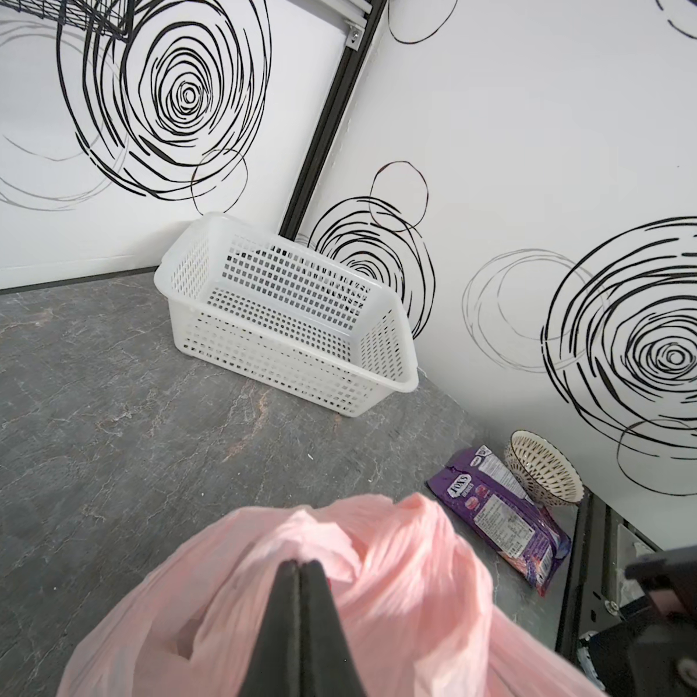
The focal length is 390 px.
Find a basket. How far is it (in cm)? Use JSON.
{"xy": [272, 312], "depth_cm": 68.0}
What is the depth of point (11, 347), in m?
0.435
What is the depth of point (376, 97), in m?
0.715
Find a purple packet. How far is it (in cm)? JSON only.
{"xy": [474, 487], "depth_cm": 52.3}
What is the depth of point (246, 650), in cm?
9.6
